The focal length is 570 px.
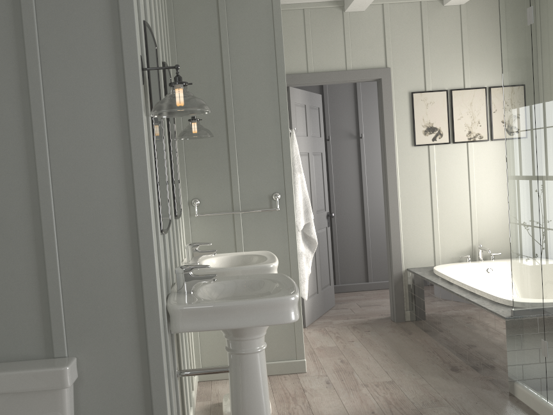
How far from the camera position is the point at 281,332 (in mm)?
3887

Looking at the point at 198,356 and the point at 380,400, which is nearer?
the point at 380,400

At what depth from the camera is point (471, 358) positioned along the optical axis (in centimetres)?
384

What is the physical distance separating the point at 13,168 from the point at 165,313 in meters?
0.78

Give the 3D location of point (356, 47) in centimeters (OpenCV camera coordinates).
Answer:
(67, -136, 485)

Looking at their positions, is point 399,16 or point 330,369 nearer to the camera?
point 330,369

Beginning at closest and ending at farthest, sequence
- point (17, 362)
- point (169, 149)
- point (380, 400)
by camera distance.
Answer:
point (17, 362), point (169, 149), point (380, 400)

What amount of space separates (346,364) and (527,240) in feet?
5.07

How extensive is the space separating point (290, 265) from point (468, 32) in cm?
266

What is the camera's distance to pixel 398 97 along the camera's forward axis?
492 cm

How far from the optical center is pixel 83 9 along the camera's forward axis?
1943 mm

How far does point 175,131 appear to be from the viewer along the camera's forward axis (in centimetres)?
340

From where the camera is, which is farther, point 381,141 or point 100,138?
point 381,141

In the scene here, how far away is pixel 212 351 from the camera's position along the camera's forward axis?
385 centimetres

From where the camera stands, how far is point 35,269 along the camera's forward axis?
1978mm

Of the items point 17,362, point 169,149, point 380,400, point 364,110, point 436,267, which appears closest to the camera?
point 17,362

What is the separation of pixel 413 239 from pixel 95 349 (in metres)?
3.52

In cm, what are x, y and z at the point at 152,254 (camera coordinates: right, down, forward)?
(-45, 17, 201)

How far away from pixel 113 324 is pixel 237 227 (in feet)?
6.02

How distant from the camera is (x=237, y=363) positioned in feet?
7.99

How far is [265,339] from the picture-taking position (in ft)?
12.7

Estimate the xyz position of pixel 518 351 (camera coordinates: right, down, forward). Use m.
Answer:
(1.37, 0.82, 3.33)

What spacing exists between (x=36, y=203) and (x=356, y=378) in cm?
252
